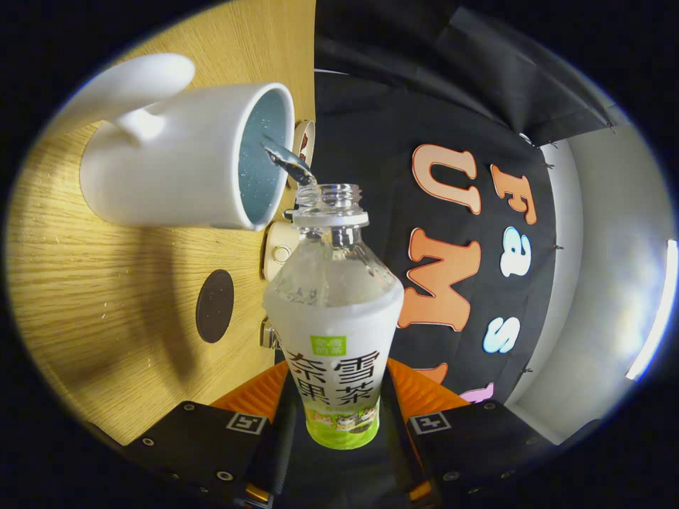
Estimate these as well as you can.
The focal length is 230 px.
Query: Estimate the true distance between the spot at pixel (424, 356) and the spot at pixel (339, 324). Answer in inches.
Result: 31in.
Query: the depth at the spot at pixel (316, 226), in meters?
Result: 0.09m.
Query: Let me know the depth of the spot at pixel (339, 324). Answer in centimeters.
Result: 8cm.
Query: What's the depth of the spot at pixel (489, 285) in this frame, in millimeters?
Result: 759mm.
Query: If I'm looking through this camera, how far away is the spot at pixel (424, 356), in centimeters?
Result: 70cm.
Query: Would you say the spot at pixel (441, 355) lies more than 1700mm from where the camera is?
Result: No.
